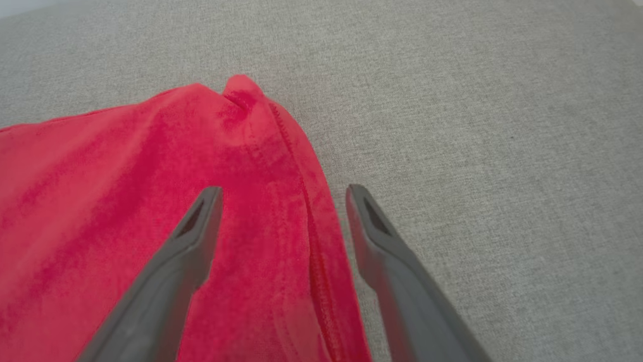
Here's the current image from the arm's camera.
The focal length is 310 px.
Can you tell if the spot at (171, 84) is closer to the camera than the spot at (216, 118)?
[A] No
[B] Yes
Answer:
A
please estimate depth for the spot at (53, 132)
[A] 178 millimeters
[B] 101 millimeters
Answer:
A
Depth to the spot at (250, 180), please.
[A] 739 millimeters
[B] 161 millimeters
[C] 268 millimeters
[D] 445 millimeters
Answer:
B
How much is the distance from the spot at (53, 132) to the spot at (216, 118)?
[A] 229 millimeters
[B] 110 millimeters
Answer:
B
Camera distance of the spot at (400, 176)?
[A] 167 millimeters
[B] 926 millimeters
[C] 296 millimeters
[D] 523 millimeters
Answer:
A
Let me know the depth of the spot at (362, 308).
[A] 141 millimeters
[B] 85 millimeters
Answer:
A
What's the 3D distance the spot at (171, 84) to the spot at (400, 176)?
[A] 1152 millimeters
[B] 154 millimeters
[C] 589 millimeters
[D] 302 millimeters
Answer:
B
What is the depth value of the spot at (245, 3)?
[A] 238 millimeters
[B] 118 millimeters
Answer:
A
